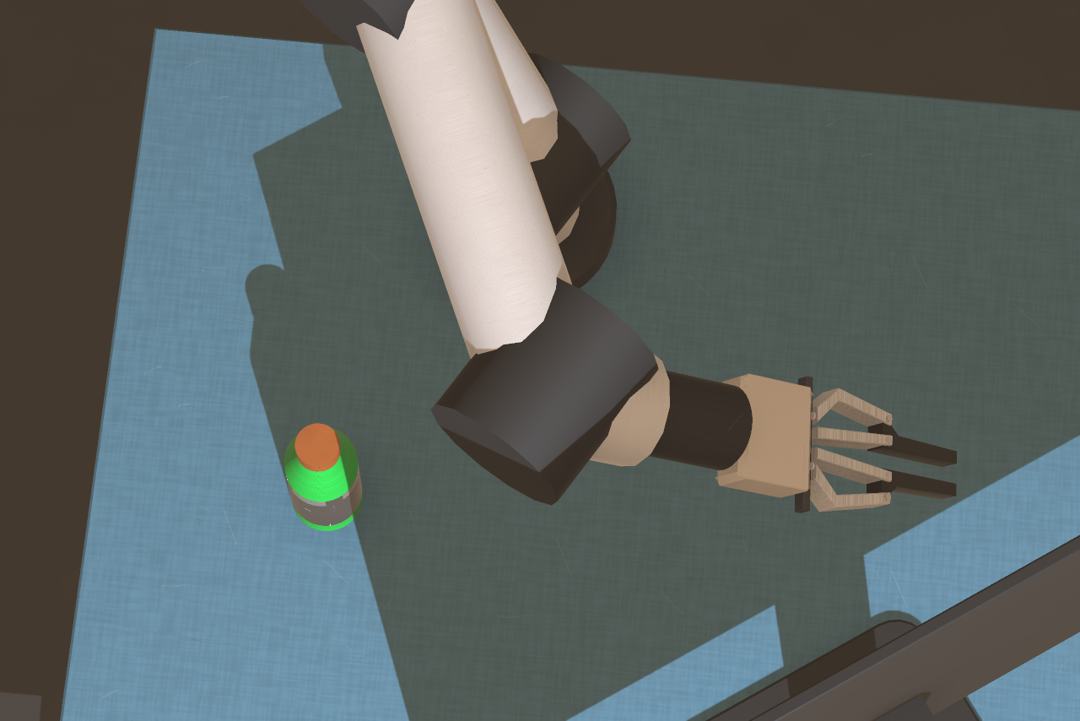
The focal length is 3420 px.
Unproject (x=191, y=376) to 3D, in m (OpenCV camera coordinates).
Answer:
(-0.248, 0.011, 2.440)

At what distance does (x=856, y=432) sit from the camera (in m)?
2.279

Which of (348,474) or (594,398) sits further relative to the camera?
(348,474)

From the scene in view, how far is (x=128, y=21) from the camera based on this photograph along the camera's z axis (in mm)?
3302

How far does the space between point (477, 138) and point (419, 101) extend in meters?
0.043

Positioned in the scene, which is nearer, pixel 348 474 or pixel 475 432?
pixel 475 432

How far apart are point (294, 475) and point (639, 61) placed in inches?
42.48

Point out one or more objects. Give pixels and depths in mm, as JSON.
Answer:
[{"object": "bottle", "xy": [323, 477], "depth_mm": 2304}]

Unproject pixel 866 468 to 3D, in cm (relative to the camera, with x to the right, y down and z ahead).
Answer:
(21.7, 7.2, 227.8)

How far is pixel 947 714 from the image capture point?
7.747 ft

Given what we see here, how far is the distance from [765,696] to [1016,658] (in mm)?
233

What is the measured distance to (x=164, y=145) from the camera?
2492 mm

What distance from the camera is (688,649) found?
7.821 ft

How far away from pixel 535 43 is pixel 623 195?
33.02 inches

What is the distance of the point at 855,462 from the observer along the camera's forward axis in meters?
2.274

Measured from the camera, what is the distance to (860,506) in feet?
7.475

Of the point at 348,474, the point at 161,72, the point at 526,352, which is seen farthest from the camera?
the point at 161,72

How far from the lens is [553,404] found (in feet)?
6.904
